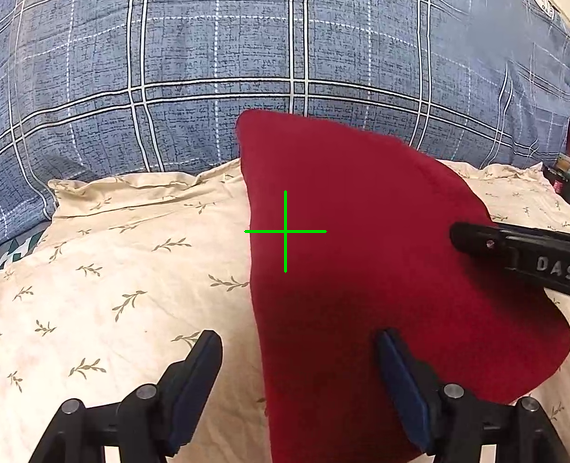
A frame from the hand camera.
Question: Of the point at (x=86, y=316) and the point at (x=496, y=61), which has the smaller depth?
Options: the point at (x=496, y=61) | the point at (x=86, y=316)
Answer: the point at (x=86, y=316)

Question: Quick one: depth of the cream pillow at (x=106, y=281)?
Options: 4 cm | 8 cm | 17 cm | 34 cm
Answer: 17 cm

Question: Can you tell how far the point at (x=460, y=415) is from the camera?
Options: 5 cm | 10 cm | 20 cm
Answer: 5 cm

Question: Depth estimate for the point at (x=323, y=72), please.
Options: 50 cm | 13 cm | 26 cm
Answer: 26 cm

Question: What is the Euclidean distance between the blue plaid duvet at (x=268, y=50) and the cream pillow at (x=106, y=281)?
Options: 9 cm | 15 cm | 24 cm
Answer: 24 cm

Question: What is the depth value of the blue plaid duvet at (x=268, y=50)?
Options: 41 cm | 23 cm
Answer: 23 cm

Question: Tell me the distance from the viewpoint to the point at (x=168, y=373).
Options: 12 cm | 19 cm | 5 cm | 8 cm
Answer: 8 cm

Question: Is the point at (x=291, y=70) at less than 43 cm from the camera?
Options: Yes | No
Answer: Yes

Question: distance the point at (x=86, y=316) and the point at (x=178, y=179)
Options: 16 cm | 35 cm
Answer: 16 cm

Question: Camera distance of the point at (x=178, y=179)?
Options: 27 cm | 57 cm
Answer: 27 cm

